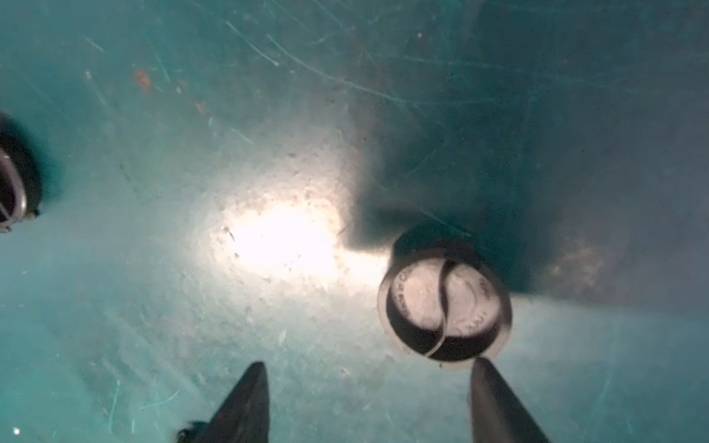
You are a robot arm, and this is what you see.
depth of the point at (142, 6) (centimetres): 11
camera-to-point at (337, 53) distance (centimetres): 10
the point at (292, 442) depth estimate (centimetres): 16
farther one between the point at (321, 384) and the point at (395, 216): point at (321, 384)
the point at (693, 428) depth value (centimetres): 12
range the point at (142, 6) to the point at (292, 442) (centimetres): 15
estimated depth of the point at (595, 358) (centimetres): 12
